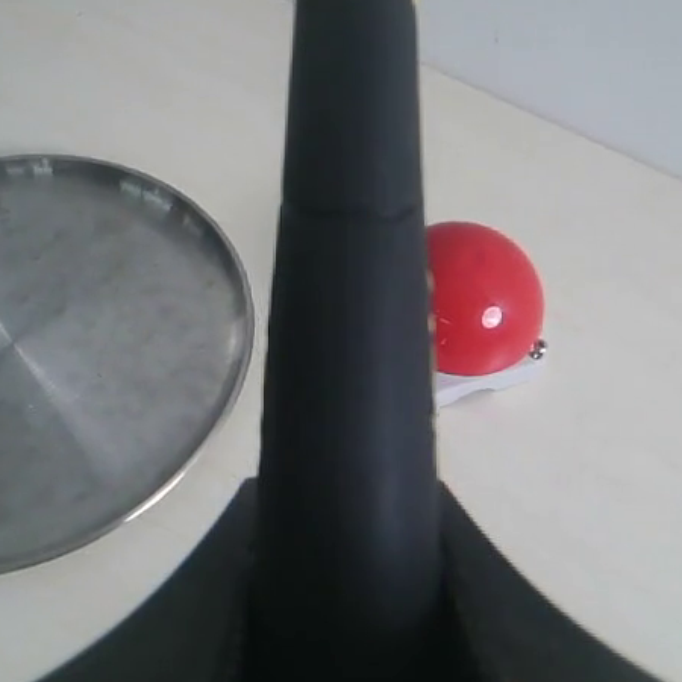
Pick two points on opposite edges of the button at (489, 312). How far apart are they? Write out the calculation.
Real span ~ 7.7 cm
Edge pixels: (482, 225), (494, 373)
Span in the image = sqrt((494 - 482)**2 + (373 - 225)**2) = 148 px
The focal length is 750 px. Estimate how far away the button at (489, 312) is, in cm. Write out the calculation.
Distance from the camera = focal length * real span / span in the image = 750 * 7.7 / 148 = 39.0 cm
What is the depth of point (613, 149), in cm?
53.0
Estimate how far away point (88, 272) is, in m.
0.441
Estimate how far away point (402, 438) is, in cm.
8.1
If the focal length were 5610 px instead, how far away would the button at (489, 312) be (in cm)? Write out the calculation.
Distance from the camera = focal length * real span / span in the image = 5610 * 7.7 / 148 = 291.9 cm
